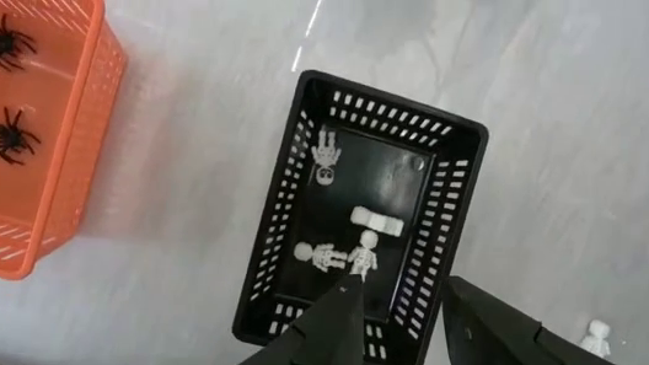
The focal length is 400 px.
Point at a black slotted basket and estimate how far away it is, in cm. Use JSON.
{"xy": [391, 129], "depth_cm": 26.0}
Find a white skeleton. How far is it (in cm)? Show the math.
Position in the image: (328, 258)
Endpoints: (295, 255), (344, 259)
Size in the image = √((344 - 295)² + (259 - 255)²) = 49 px
Actual size ≈ 3.3 cm
Depth = focal length · actual size / size in the image = 400 · 3.3 / 49 = 26.9 cm
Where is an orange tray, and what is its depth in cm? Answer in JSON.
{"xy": [30, 194], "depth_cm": 24.6}
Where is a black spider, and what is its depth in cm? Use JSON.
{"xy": [3, 39], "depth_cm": 23.5}
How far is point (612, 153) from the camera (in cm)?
29.8
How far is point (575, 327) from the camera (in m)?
0.30
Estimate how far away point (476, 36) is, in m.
0.28
